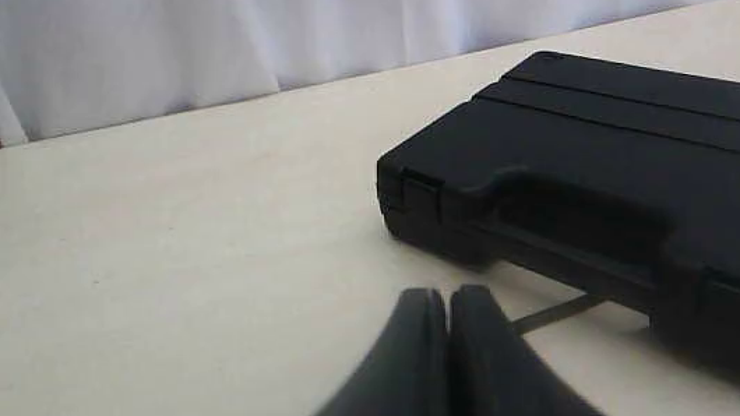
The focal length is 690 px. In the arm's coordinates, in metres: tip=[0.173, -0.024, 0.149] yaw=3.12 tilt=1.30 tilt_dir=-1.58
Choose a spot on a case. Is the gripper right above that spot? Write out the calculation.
Case: pixel (655, 203)
Going straight down, the gripper lands: below the image
Gap right in the image ≈ 0.103 m
Gap up in the image ≈ 0.206 m
Image right, in the arm's axes = (cos(yaw), sin(yaw)) = (cos(3.12), sin(3.12)) = (-1.000, 0.022)
Image up, in the arm's axes = (-sin(yaw), cos(yaw)) = (-0.022, -1.000)
Move = gap right × image right + gap up × image up = 0.103 × (-1.000, 0.022) + 0.206 × (-0.022, -1.000) = (-0.108, -0.204) m
New position = tip + move = (0.173, -0.024) + (-0.108, -0.204) = (0.065, -0.228) m
Length of the move = √((-0.108)² + (-0.204)²) = 0.231 m
Lined up (within 0.02 m)? 0.231 ≥ 0.02, so no
